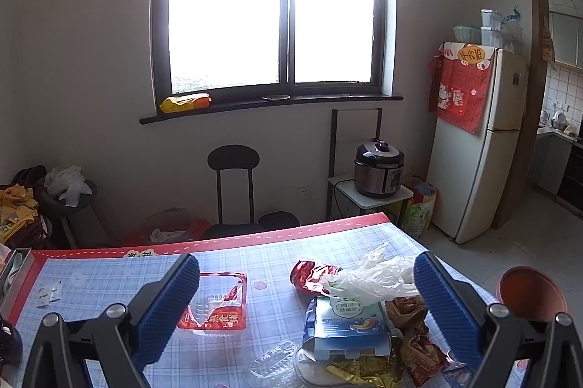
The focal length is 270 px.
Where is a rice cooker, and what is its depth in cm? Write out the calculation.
Pixel: (379, 167)
Edge pixels: (373, 197), (382, 140)
Apparent span = √((382 − 373)² + (197 − 140)²) = 58 px
Physical span ≈ 31.9 cm
Distance from the camera = focal length × physical span / apparent span = 270 × 31.9 / 58 = 148.5 cm
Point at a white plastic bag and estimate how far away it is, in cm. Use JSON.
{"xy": [376, 276], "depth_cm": 37.1}
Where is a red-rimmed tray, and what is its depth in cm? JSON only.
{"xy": [216, 306], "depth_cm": 43.3}
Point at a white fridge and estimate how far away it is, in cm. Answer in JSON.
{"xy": [476, 145], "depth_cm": 144.5}
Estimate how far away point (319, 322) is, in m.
0.39
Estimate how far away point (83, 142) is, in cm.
98.2
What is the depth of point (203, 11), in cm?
111.6
